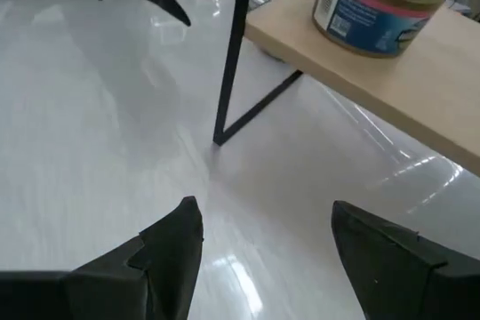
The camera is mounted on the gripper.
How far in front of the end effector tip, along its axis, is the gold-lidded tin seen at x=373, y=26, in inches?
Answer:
4.4 inches
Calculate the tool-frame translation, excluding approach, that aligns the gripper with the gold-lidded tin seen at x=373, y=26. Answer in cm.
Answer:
right by 7.6 centimeters / up by 7.3 centimeters
